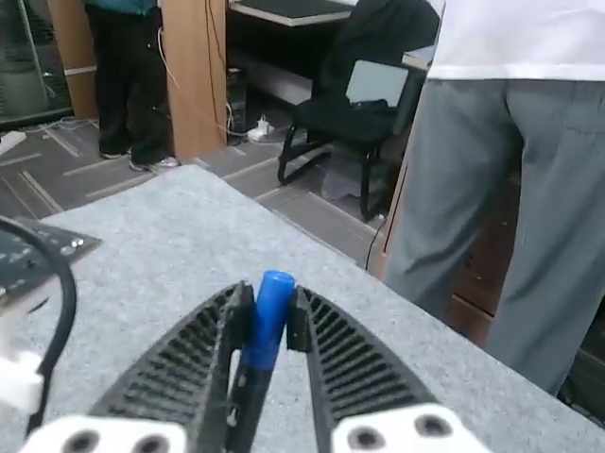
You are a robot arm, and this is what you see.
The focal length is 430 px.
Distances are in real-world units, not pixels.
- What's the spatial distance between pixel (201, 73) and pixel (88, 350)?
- 158.7 centimeters
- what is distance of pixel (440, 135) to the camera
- 68.4 centimeters
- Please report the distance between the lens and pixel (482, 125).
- 63.3 centimeters
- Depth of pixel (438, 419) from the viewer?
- 7.5 centimeters
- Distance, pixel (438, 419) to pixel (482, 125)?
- 63.6 centimeters
